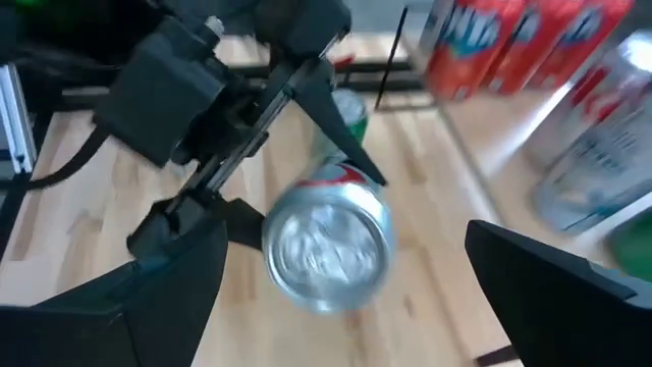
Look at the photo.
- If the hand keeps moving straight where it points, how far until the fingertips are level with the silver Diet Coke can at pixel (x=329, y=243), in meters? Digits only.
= 0.044
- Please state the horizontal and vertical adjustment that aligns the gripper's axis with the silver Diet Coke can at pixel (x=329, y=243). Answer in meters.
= left: 0.008, down: 0.030
